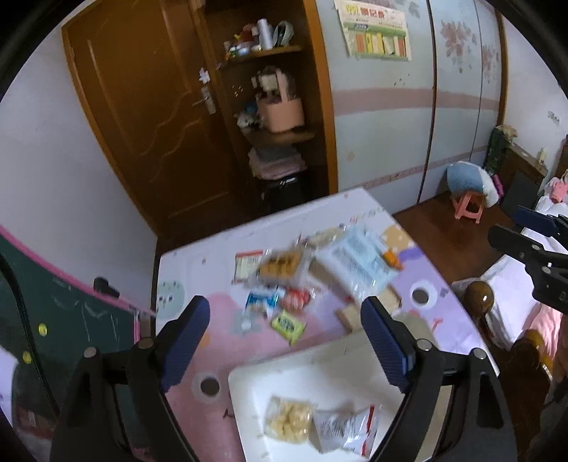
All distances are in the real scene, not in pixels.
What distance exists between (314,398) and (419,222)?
4.795 ft

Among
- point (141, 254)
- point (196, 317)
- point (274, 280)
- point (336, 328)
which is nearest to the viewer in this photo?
point (196, 317)

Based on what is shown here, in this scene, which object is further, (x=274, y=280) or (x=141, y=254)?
(x=141, y=254)

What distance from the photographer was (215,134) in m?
1.271

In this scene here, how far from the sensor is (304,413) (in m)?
0.256

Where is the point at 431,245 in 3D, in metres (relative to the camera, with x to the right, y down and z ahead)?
(0.990, 0.026, 1.208)

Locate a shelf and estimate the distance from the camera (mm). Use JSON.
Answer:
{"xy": [279, 138], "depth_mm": 923}

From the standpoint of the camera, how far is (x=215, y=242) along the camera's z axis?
23.18 inches

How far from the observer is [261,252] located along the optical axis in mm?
535

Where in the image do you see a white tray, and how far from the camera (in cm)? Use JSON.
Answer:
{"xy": [319, 369], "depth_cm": 32.7}

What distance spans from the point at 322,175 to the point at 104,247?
123.9 cm

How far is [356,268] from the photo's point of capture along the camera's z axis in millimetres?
403

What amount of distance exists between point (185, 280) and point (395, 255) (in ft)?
1.705

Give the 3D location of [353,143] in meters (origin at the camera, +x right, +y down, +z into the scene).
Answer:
(0.341, -0.468, 0.931)

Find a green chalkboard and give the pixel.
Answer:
[53,320]

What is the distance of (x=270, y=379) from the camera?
0.331 meters

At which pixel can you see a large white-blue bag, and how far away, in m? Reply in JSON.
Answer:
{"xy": [358, 259], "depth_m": 0.414}

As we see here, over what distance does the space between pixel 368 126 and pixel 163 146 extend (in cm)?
124.1

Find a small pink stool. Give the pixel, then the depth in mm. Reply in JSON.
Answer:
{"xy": [468, 208], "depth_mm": 1241}

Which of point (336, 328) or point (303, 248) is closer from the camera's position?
point (336, 328)

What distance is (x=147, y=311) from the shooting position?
66.7 cm

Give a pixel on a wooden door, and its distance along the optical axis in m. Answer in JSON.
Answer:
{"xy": [149, 117], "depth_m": 1.023}

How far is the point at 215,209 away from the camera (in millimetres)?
1667
